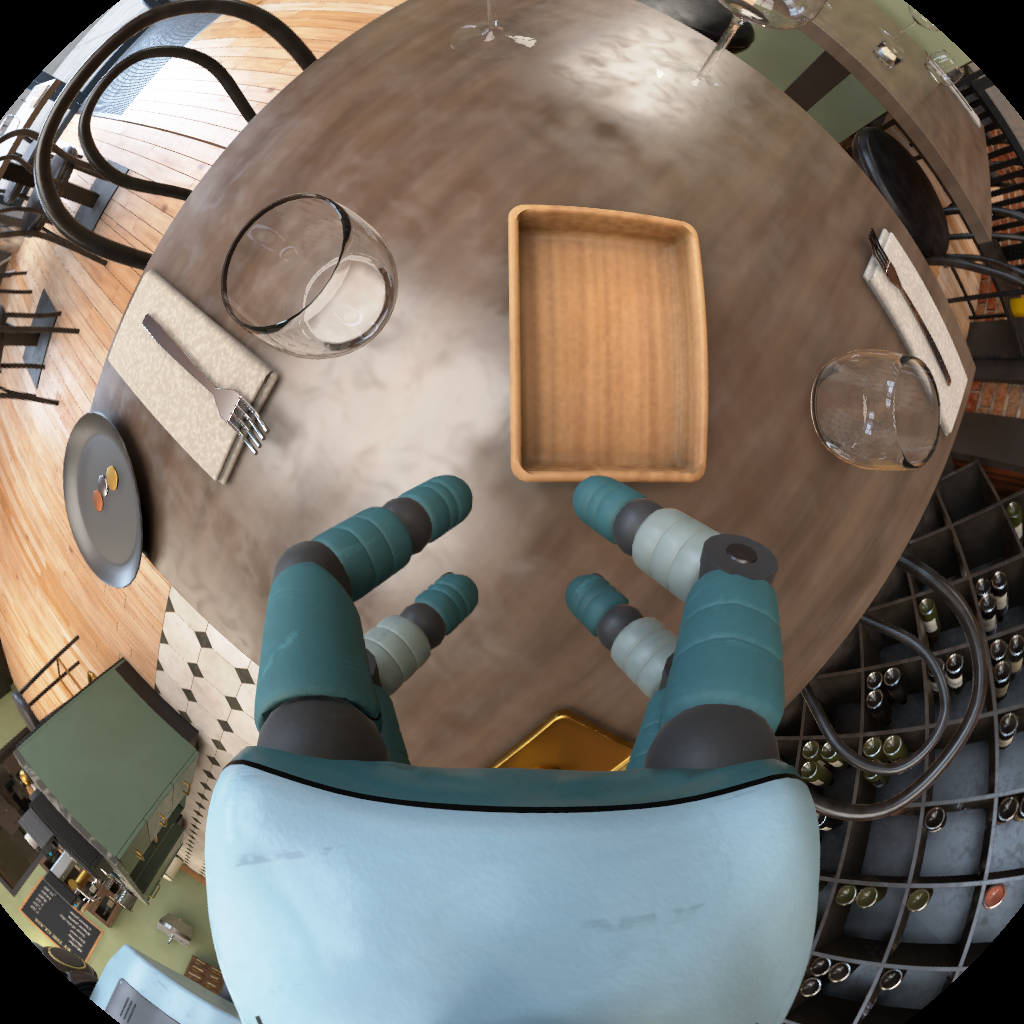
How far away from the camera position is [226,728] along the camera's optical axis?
1263mm

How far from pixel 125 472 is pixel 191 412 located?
0.422 feet

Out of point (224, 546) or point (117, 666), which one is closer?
point (224, 546)

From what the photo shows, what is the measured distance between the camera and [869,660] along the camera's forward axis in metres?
0.949

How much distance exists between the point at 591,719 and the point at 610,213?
1.246 ft

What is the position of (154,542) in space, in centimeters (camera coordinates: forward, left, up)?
(26.3, 34.7, -3.0)

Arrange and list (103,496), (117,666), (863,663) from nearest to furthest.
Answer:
(103,496) → (863,663) → (117,666)

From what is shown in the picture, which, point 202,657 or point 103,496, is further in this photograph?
point 202,657

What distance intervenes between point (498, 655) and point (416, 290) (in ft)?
0.881

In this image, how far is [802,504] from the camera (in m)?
0.257

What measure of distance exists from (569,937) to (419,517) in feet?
0.299

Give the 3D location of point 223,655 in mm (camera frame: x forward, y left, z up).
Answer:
(1158, 1131, -563)

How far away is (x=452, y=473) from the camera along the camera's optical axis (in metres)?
0.252

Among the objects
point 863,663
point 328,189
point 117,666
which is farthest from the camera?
point 117,666

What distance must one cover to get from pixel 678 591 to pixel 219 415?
310 millimetres

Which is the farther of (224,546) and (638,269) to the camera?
(224,546)

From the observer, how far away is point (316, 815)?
25 millimetres

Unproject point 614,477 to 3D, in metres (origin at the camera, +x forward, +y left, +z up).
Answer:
(0.217, -0.059, 0.020)

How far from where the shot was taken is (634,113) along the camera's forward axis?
0.182 m

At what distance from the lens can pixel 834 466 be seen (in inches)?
9.84

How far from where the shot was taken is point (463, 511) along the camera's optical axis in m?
0.112

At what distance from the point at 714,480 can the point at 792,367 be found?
4.59 inches

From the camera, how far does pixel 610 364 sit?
0.753 feet
